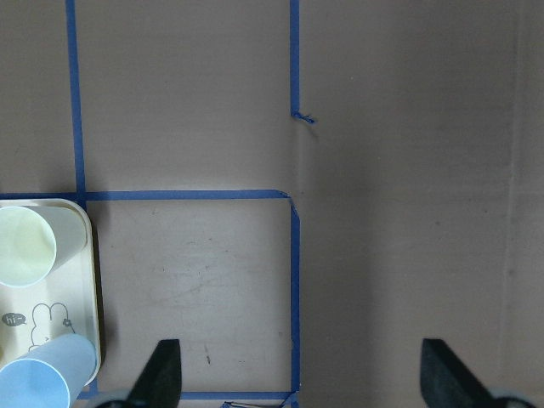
> Measured only along the gripper's pointing direction, how far away from the fingertips is the pale green cup at 25,246? (Unit: inches)
10.3 in
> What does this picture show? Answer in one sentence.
A brown surface marked with strips of blue tape is seen from above, with a white tray holding a pale green cup and a blue cup at the left edge and dark gripper fingers at the bottom.
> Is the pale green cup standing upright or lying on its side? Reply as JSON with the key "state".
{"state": "lying on its side"}
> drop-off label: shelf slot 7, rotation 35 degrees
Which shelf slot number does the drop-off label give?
The label gives shelf slot 7.
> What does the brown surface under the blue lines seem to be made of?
Cardboard
